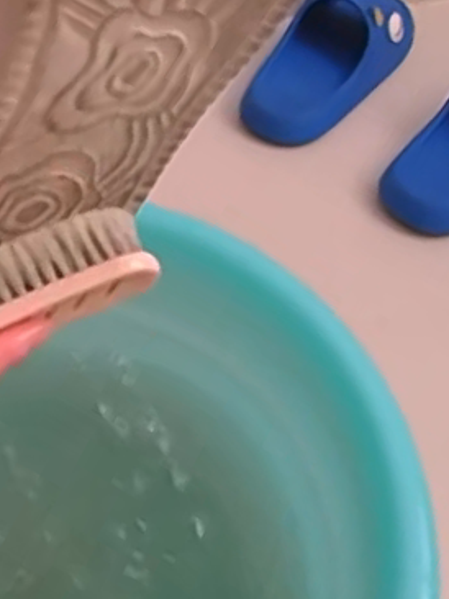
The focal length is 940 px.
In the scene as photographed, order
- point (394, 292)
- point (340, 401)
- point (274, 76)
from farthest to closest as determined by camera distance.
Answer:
point (274, 76)
point (394, 292)
point (340, 401)

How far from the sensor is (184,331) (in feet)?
1.795

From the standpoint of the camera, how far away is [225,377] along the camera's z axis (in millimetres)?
539

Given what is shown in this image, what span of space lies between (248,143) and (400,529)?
1.513 ft

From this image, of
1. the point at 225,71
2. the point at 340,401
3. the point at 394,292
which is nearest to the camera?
the point at 225,71

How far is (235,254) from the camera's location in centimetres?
50.4

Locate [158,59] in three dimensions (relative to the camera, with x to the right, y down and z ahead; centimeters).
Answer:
(-2.3, -8.2, 31.1)

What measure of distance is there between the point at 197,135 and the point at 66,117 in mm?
507

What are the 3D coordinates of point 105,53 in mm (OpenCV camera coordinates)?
(-39, -81, 298)

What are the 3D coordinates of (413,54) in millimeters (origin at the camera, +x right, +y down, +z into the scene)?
(190, -244, 913)

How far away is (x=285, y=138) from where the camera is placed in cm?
79.5

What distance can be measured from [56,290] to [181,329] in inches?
8.07

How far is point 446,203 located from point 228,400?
282 mm

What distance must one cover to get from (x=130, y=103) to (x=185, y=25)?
0.117 feet

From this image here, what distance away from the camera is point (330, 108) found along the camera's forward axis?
2.632 feet

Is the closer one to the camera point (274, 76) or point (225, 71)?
point (225, 71)

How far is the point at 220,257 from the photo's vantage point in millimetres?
502

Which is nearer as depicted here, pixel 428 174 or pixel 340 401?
pixel 340 401

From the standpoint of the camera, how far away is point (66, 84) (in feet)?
0.990

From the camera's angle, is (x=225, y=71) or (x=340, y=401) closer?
(x=225, y=71)

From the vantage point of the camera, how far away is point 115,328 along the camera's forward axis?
56.0 cm

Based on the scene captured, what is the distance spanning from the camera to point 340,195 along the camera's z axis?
0.763 m

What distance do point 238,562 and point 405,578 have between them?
0.408ft
